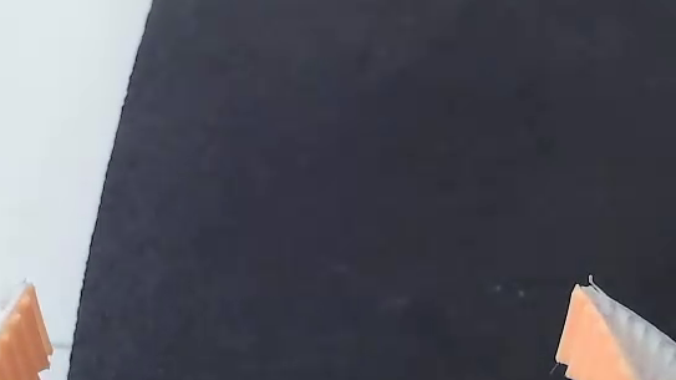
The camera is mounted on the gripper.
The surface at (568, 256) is 0 mm above the table.
